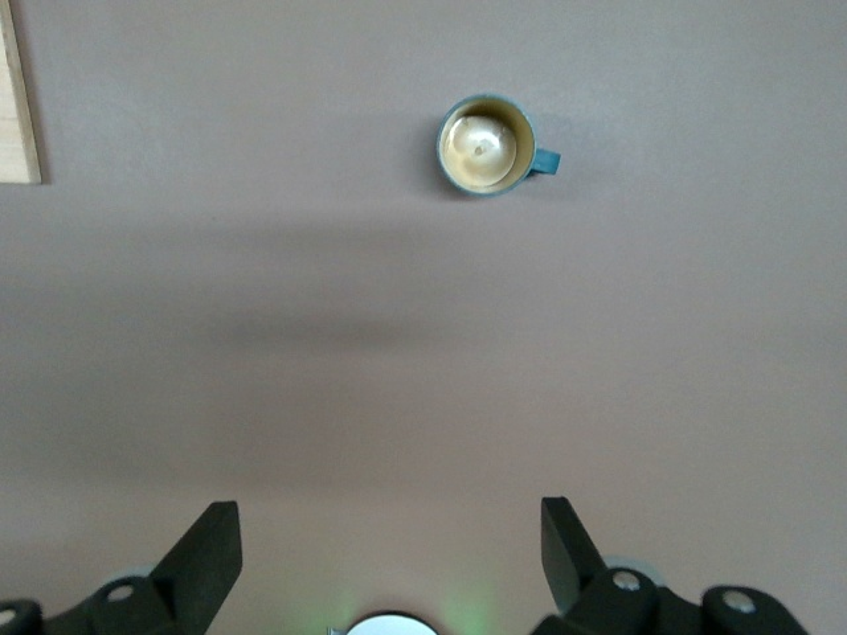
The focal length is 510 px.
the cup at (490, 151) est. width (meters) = 0.096
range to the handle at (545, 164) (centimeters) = 49.6
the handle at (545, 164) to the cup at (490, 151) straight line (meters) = 0.058
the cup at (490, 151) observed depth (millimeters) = 515
